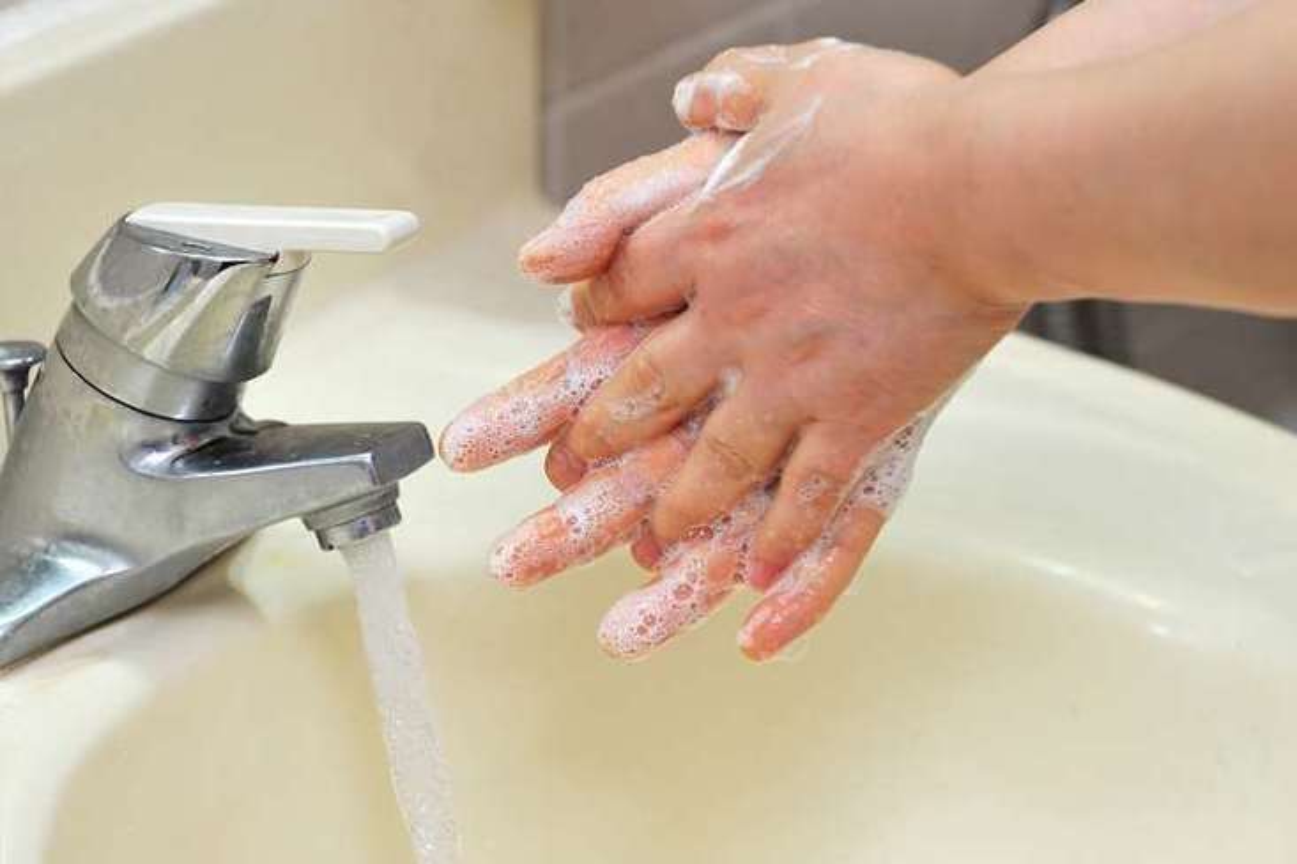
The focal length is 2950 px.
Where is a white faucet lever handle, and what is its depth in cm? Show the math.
Pixel: (282, 227)
Endpoints: (126, 220), (416, 231)
Span in the image = sqrt((416 - 126)^2 + (231 - 220)^2) = 290 px
Actual span: about 8.2 cm
Depth = focal length * actual span / span in the image = 2950 * 8.2 / 290 = 83.4 cm
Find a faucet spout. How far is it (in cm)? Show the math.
Pixel: (283, 470)
Endpoints: (138, 473), (432, 455)
Span in the image = sqrt((432 - 138)^2 + (473 - 455)^2) = 295 px
Actual span: about 8.8 cm
Depth = focal length * actual span / span in the image = 2950 * 8.8 / 295 = 88.0 cm
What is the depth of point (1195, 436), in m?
1.05
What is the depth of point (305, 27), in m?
1.04
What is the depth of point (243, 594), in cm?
96.1
